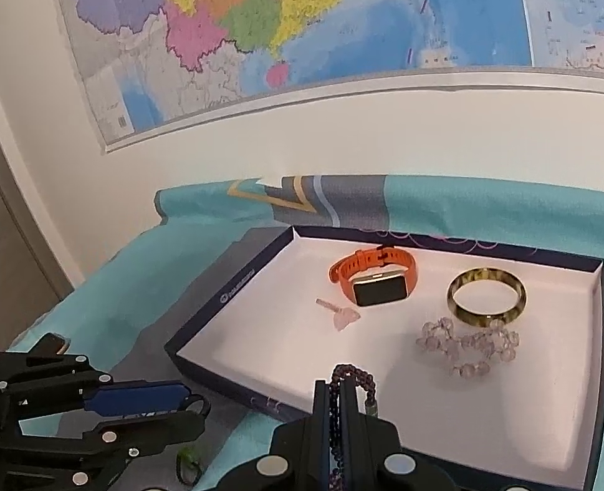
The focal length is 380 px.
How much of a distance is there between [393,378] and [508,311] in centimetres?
9.4

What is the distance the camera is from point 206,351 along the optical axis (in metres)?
0.29

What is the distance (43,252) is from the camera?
1233 millimetres

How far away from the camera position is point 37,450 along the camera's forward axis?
11.6cm

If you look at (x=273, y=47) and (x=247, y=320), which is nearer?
(x=247, y=320)

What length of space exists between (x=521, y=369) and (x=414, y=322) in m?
0.09

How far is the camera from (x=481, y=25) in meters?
0.27

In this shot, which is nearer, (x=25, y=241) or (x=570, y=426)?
(x=570, y=426)

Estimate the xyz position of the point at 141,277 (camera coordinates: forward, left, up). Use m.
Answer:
(0.467, 0.209, -0.037)

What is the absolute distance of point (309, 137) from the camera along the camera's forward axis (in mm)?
446

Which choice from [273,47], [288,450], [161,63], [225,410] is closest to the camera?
[288,450]

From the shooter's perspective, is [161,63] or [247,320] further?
[161,63]

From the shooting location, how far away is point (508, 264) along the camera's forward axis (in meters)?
0.27

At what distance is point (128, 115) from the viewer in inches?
24.63

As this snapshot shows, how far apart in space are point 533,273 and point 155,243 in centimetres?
50.2

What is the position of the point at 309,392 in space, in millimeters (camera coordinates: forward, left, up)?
(241, -4, -97)

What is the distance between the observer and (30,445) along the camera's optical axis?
117 mm

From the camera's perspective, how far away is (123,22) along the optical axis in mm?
502

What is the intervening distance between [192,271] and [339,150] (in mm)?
221

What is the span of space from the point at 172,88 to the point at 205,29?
0.409ft

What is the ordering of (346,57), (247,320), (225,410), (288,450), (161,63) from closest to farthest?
(288,450) < (225,410) < (247,320) < (346,57) < (161,63)

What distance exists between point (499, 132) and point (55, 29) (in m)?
0.86

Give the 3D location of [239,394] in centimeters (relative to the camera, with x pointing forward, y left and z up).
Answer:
(23.6, 4.2, -9.7)
